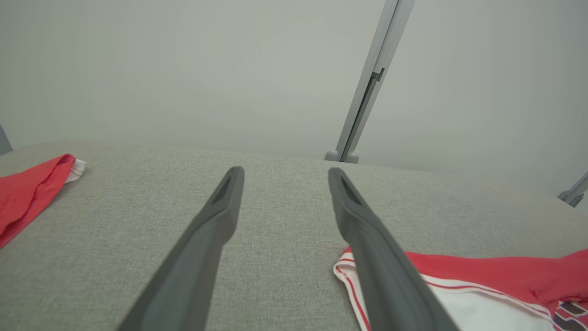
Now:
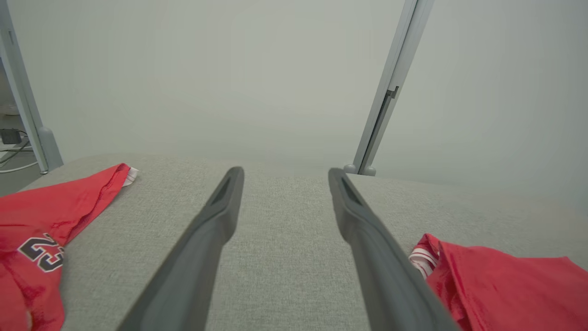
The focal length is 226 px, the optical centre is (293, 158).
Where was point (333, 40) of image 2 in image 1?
[316, 14]
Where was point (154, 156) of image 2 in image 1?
[109, 144]
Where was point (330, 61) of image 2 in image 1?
[312, 38]
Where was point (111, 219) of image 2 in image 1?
[49, 225]
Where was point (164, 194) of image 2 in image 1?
[117, 191]
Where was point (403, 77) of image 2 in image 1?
[389, 59]
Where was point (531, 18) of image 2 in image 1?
[519, 0]
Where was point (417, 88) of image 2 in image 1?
[403, 71]
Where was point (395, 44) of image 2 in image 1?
[382, 22]
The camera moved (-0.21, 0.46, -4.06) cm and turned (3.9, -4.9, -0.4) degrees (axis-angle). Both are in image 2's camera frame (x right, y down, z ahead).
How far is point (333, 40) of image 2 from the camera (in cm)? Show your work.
In image 1: (316, 14)
Lens distortion: small
Corrected for the turn = (316, 14) rotated by (-3.9, 4.9, 0.4) degrees = (335, 33)
Disparity in y = 33 - 40 = -7 px, too small to triangulate
Estimated depth ~ 57.2 cm
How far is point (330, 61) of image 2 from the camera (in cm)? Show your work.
In image 1: (312, 38)
Lens distortion: small
Corrected for the turn = (312, 38) rotated by (-3.9, 4.9, 0.4) degrees = (331, 56)
Disparity in y = 56 - 61 = -5 px, too small to triangulate
Estimated depth ~ 59.6 cm
